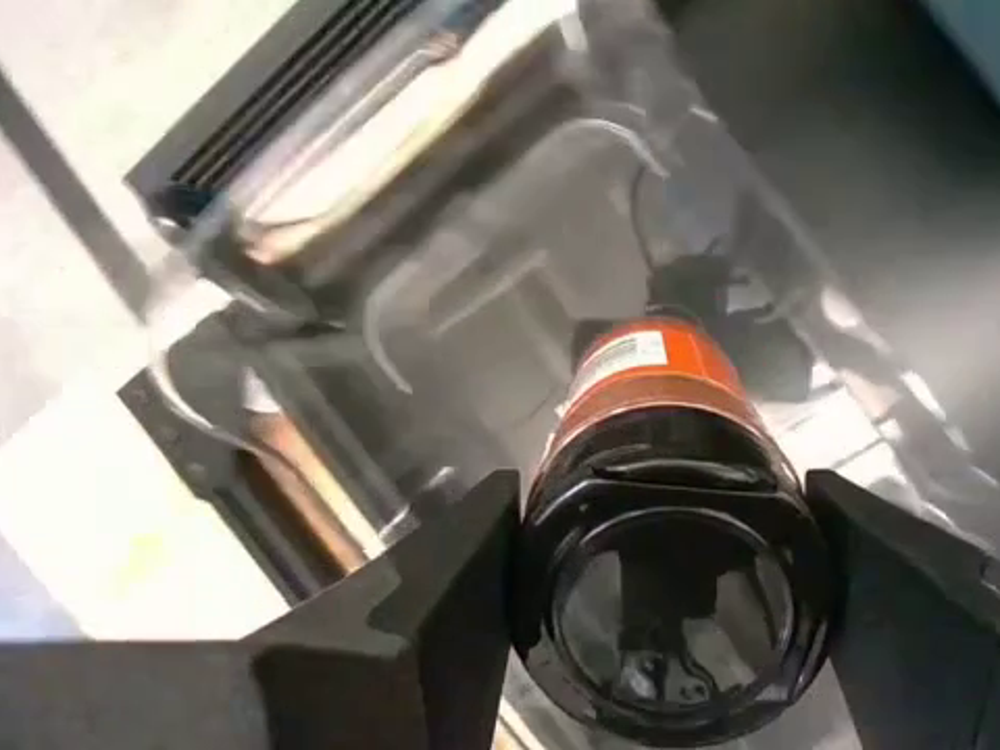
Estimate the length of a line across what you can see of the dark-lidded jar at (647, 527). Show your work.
True size ≈ 3.7 cm
Edge pixels: (521, 527), (815, 527)
Size in pixels = 815 - 521 = 294 px
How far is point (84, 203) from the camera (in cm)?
31.1
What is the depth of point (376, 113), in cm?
27.4
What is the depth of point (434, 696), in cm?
6.5
